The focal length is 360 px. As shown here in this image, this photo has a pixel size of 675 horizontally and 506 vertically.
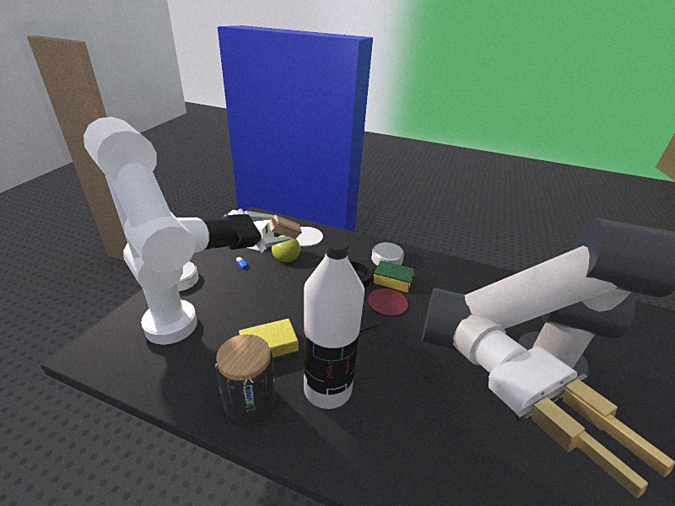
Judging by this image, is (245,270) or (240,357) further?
(245,270)

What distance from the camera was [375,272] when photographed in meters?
0.894

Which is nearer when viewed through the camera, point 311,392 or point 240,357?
point 240,357

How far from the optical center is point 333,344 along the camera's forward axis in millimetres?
534

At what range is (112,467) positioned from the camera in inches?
53.83

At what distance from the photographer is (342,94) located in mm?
1948

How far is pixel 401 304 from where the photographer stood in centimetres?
85.1

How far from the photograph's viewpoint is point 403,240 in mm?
2812

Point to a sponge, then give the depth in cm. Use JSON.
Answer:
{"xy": [393, 276], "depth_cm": 88.6}

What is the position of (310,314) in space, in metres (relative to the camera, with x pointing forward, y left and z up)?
(0.522, 0.039, -0.089)

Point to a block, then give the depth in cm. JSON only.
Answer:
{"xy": [284, 227], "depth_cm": 81.9}

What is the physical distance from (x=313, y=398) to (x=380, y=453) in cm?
13.6

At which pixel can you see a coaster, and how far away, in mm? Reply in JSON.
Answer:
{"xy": [387, 302], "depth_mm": 854}

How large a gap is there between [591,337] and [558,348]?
0.055m

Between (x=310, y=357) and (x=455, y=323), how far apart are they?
0.240 meters

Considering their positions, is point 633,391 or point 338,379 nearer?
point 338,379

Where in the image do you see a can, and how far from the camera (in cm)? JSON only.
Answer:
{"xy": [387, 253], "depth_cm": 96.7}

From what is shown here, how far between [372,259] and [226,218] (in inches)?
17.41

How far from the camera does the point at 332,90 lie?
1957mm

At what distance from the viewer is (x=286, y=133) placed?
2.187 metres

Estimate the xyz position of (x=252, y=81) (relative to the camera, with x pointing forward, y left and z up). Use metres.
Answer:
(2.094, 0.488, 0.988)
